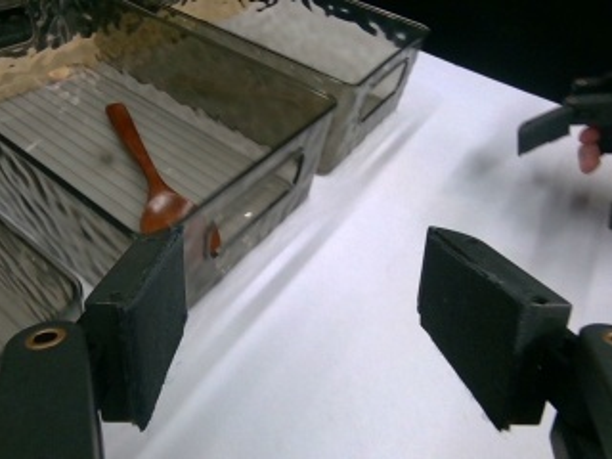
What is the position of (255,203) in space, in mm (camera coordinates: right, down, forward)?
(-30, -15, 237)

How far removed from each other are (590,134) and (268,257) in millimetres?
250

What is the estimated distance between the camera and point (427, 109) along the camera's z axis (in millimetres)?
426

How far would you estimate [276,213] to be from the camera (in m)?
0.262

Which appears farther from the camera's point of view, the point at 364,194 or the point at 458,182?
the point at 458,182

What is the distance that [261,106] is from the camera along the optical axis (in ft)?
0.954

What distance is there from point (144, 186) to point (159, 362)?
0.218 meters

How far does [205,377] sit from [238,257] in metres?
0.072

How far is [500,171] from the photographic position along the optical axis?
37.7 centimetres

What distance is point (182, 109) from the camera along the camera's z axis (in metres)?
0.337

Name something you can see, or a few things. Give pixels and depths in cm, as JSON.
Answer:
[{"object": "brown wooden spoon", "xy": [146, 174], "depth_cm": 27.8}]

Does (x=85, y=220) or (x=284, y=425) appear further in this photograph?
(x=284, y=425)

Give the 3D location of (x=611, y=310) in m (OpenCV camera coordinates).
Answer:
(0.198, 0.053, 0.289)

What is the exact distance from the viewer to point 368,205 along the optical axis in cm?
31.2

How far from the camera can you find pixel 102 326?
0.066m

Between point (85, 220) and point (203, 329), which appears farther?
point (203, 329)

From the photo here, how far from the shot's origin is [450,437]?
20.8 cm

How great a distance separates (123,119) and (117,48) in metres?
0.081
